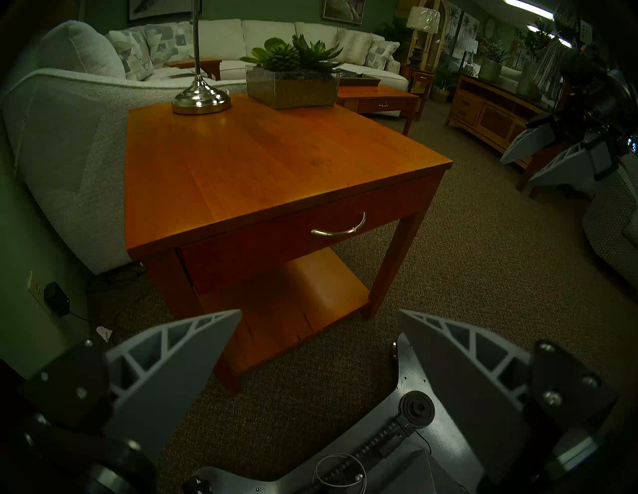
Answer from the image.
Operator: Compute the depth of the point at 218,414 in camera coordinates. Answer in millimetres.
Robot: 612 mm
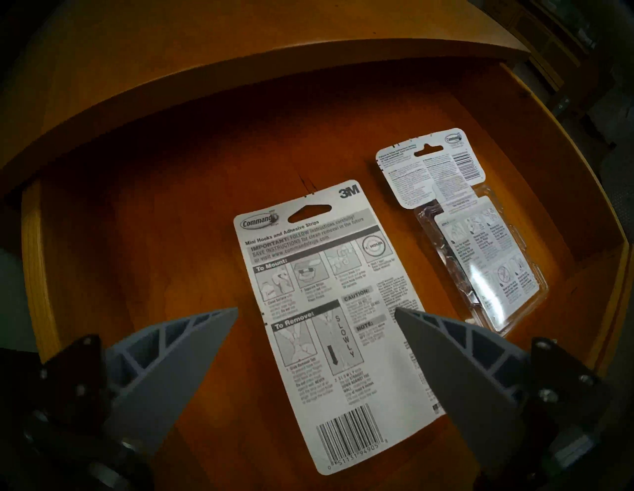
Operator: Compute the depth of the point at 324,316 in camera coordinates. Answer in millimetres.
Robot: 146 mm
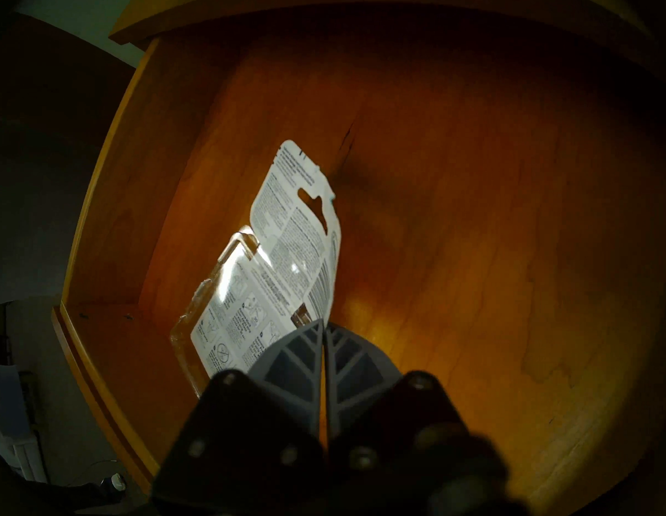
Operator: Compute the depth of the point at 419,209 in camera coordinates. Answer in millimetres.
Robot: 155 mm
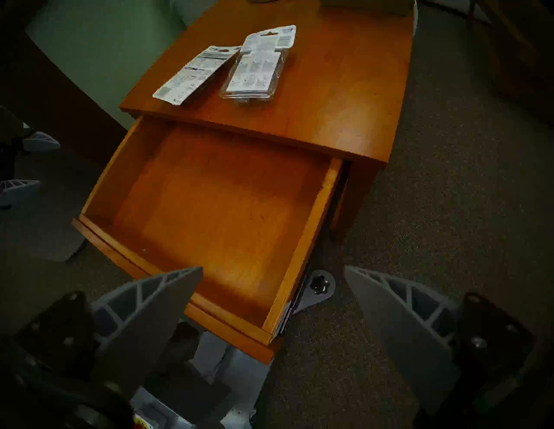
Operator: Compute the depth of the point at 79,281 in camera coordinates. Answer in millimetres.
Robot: 1032 mm
